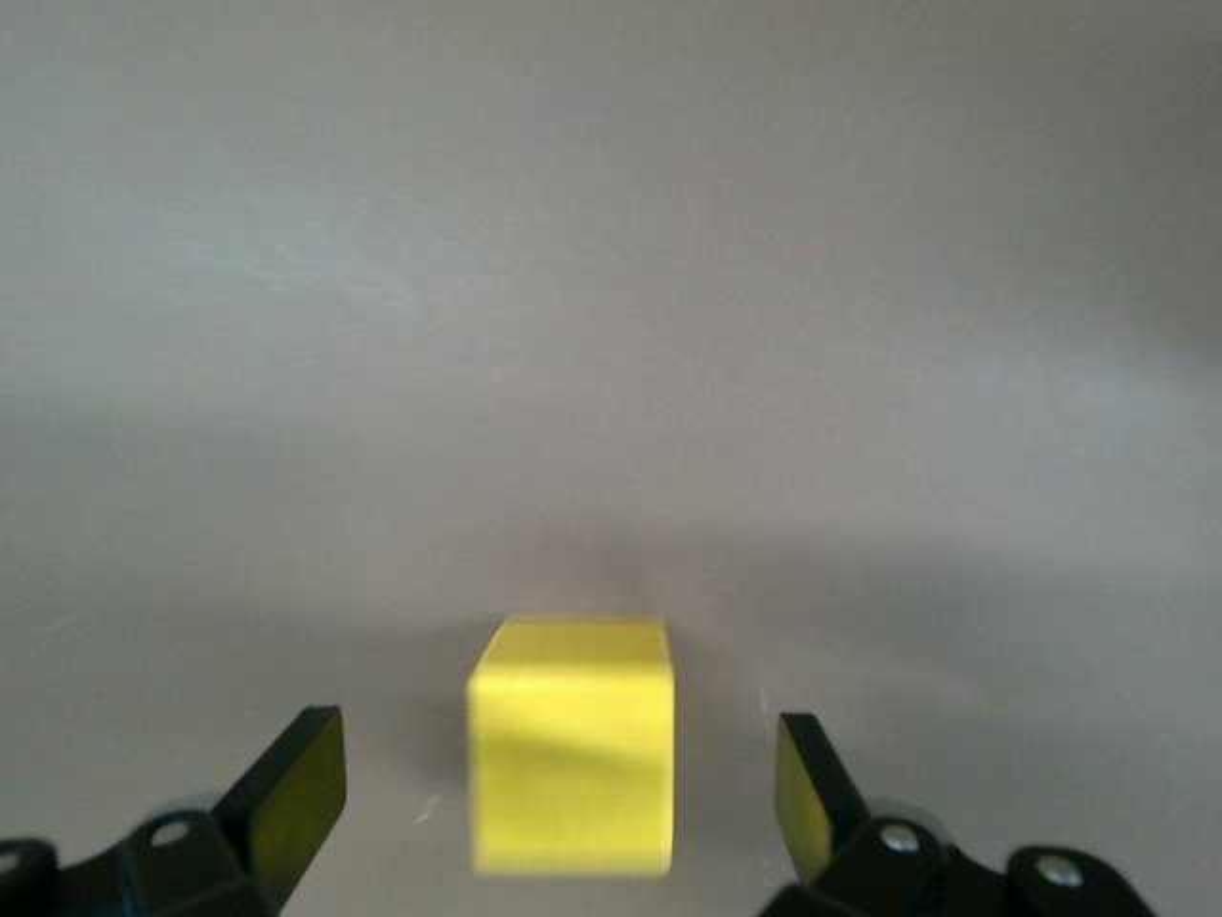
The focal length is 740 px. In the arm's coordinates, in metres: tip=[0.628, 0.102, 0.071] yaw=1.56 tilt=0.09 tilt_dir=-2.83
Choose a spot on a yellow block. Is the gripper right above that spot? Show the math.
Yellow block: at (569, 742)
Going straight down, the gripper lands at: (572, 704)
Gap right in the image ~ -0.001 m
Gap up in the image ~ -0.010 m
Image right, in the arm's axes = (cos(yaw), sin(yaw)) = (cos(1.56), sin(1.56)) = (0.011, 1.000)
Image up, in the arm's axes = (-sin(yaw), cos(yaw)) = (-1.000, 0.011)
Move = gap right * image right + gap up * image up = -0.001 * (0.011, 1.000) + (-0.010) * (-1.000, 0.011) = (0.010, -0.001) m
New position = tip + move = (0.628, 0.102) + (0.010, -0.001) = (0.638, 0.101) m
Distance to move = sqrt(0.010**2 + (-0.001)**2) = 0.010 m
Lined up (within 0.02 m)? 0.010 < 0.02, so yes
